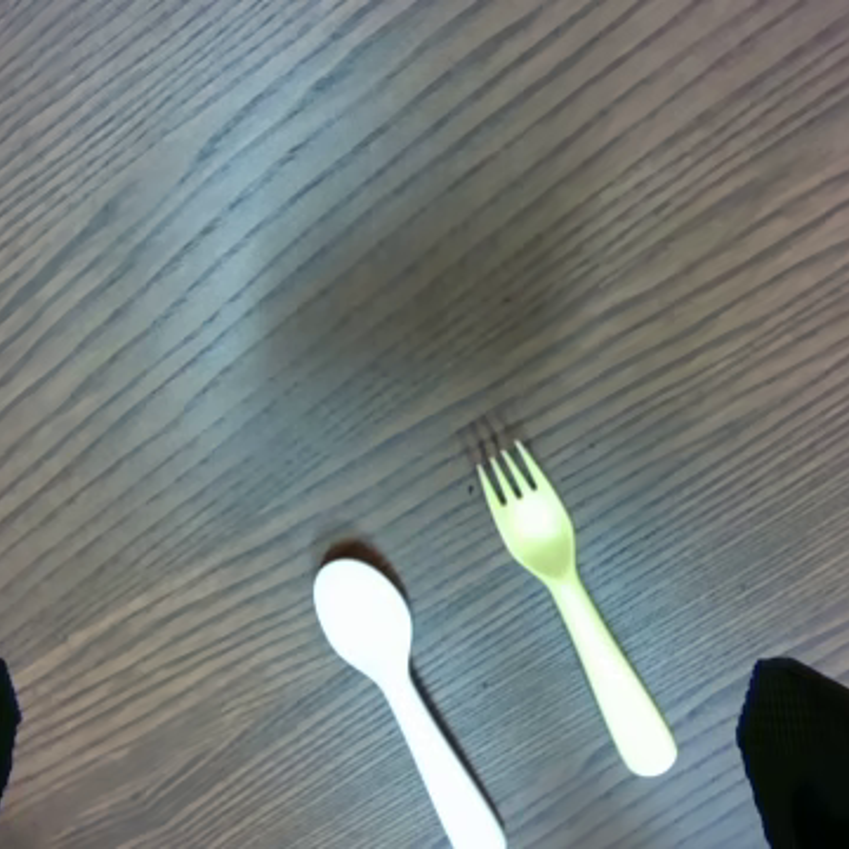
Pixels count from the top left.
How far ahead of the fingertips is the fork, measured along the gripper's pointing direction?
0.169 m

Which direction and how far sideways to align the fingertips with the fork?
right: 0.060 m

